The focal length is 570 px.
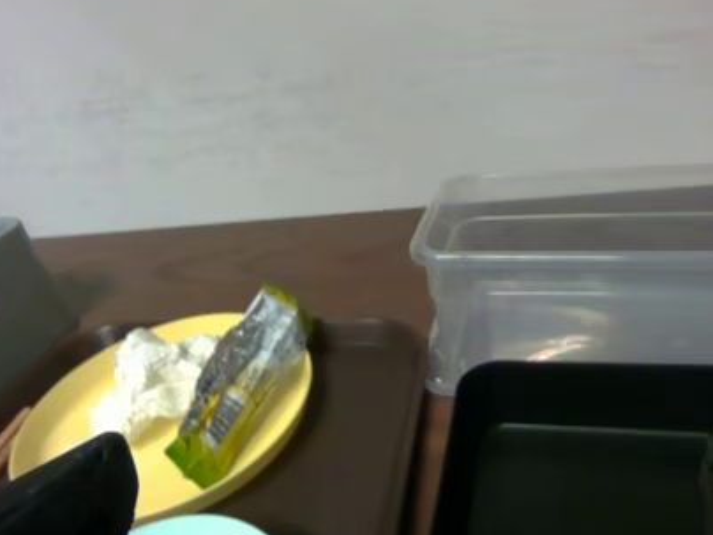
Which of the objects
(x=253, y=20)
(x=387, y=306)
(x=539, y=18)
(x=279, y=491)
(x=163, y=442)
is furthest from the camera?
(x=253, y=20)

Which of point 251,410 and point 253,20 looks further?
point 253,20

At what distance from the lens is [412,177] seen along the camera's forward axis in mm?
613

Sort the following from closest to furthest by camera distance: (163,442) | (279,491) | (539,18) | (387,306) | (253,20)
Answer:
(279,491) < (163,442) < (387,306) < (539,18) < (253,20)

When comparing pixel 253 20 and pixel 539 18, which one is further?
pixel 253 20

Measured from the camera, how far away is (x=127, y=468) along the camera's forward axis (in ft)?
0.32

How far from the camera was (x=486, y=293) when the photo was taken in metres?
0.33

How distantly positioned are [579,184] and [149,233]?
1.642 ft

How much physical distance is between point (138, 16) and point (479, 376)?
49.4cm

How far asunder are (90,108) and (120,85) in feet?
0.15

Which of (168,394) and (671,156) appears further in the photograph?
(671,156)

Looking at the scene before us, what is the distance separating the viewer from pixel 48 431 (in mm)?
379

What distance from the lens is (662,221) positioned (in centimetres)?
36.9

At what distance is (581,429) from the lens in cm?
31.5

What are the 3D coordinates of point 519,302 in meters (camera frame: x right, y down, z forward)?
(0.096, 0.021, 0.329)

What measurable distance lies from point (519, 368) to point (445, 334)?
0.189ft

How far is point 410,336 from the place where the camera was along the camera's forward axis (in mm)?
411

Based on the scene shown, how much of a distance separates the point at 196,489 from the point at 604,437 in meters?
0.23

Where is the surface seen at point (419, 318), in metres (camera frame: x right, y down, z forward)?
(0.049, 0.040, 0.441)

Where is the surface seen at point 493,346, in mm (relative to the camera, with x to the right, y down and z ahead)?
(87, 50, 355)

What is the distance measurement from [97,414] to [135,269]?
0.25 metres

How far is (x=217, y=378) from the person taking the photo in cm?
33.7

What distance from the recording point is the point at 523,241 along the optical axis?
41.0 cm
